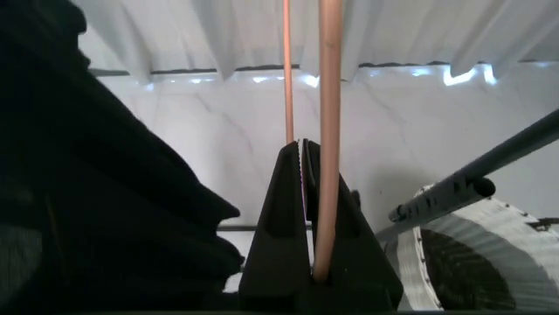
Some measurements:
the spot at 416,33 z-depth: 111.1 cm
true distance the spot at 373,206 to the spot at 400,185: 14.1 cm
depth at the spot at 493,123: 117.4 cm
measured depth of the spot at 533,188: 106.1 cm
